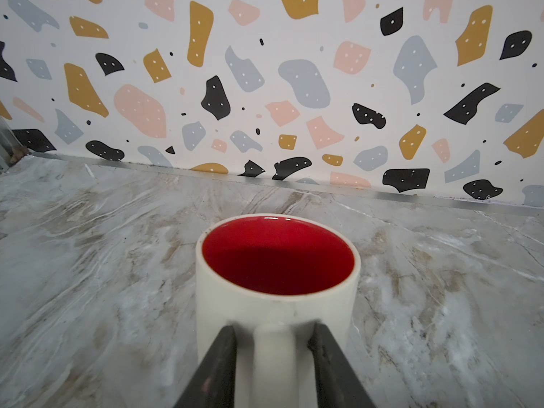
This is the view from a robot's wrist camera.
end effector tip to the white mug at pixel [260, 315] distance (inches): 0.7
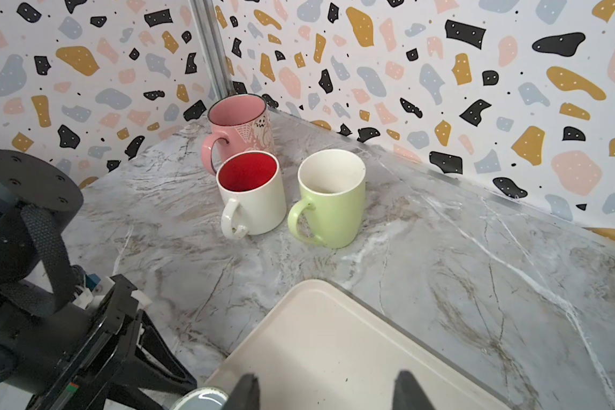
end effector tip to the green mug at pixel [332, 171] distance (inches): 15.0
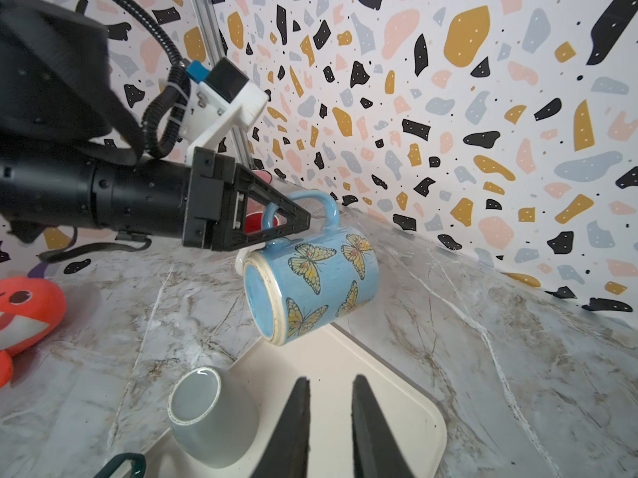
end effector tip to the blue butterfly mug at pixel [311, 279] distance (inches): 5.1
